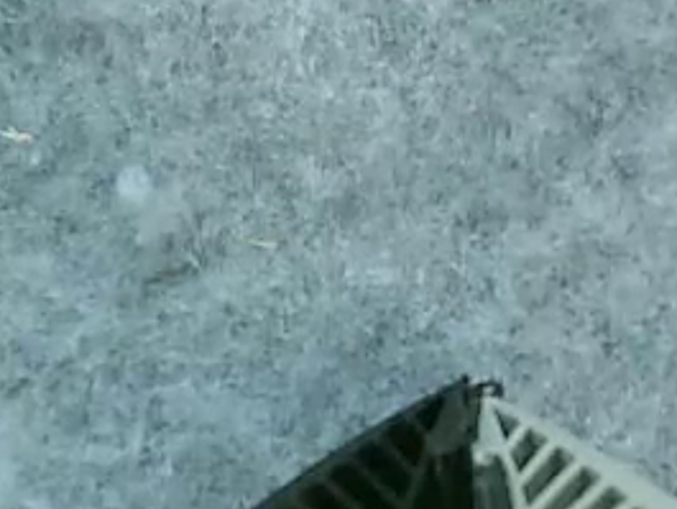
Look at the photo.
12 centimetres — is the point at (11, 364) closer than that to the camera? no
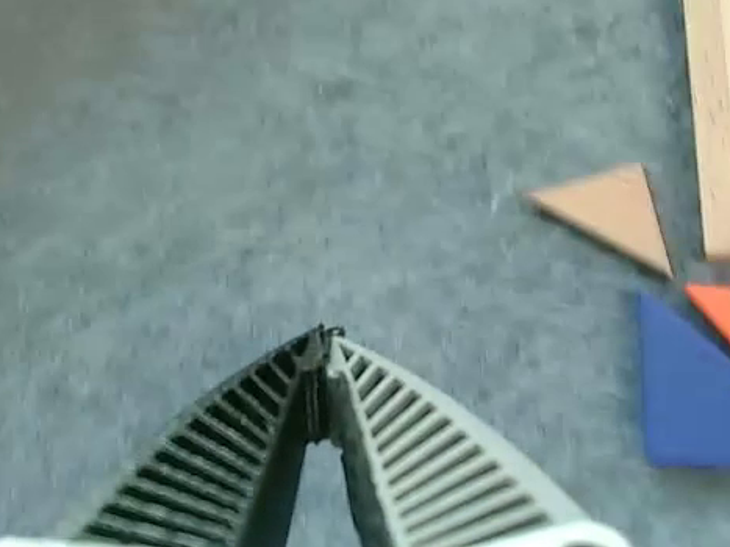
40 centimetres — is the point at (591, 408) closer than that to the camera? yes
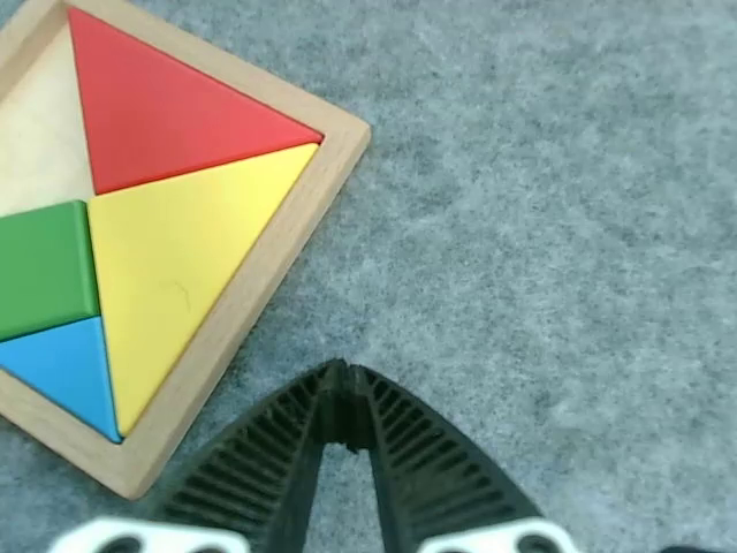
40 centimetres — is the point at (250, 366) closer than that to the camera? yes
